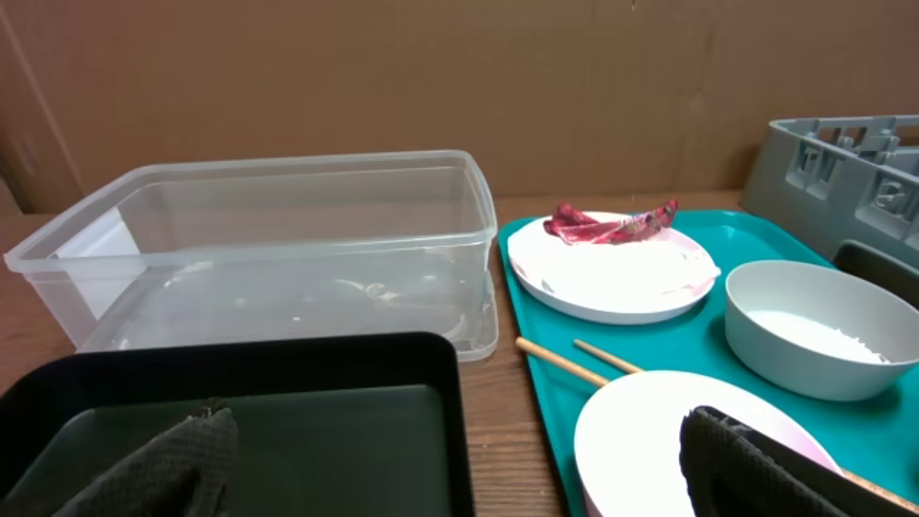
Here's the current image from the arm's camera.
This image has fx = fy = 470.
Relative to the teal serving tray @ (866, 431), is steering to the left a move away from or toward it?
away from
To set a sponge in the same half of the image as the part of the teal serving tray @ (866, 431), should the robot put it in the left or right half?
right
